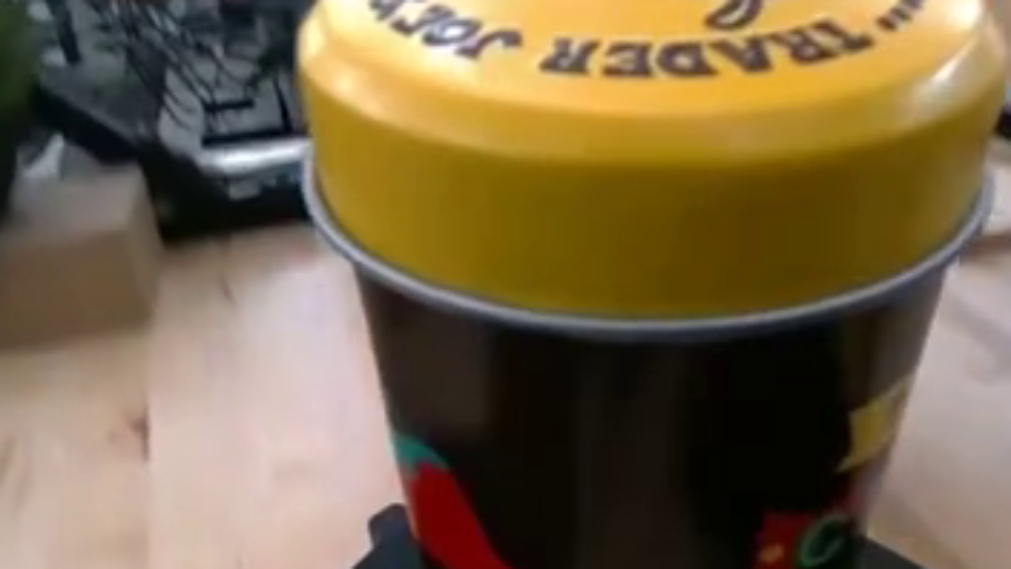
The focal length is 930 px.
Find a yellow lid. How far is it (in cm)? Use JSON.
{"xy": [656, 93], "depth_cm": 5.1}
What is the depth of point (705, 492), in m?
0.065
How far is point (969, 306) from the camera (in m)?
0.410
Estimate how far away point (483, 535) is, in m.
0.072
